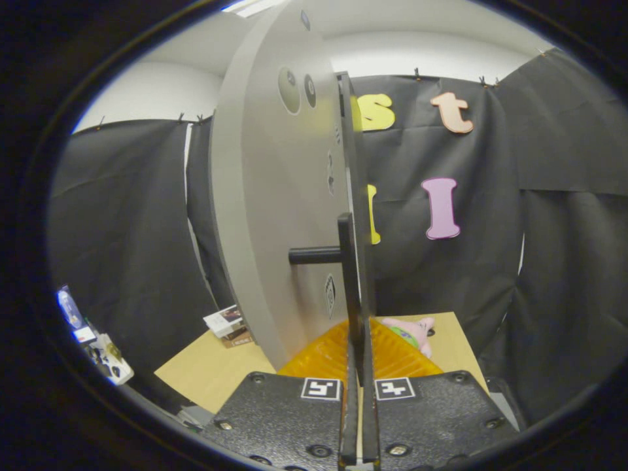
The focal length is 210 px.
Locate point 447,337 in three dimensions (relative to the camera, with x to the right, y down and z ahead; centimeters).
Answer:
(14.3, 13.2, 17.9)

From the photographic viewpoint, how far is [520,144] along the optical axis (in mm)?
156

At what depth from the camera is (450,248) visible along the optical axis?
25.2 cm

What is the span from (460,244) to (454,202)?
0.069 meters

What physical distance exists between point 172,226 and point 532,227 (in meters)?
0.593

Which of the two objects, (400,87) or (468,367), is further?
(400,87)

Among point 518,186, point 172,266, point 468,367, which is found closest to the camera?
point 468,367

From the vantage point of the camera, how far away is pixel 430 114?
218 millimetres

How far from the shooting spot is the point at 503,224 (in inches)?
8.19

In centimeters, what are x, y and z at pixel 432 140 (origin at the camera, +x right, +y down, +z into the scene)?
(15.1, -15.1, 22.8)

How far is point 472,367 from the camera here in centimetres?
11.8

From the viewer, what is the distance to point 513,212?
0.196 meters

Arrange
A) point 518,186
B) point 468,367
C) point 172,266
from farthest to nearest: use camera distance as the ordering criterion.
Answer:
point 172,266
point 518,186
point 468,367

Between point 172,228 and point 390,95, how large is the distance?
0.452m

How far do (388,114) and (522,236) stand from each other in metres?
0.279

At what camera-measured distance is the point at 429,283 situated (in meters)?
0.274

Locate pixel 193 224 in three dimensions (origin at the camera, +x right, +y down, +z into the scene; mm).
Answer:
(-242, -26, 380)

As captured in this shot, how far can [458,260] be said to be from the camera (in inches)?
9.89

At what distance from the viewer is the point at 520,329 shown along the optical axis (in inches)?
7.16

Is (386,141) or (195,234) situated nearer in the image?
(386,141)

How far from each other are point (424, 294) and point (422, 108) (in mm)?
317

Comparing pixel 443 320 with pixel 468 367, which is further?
pixel 443 320

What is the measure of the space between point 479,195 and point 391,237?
14.3 centimetres
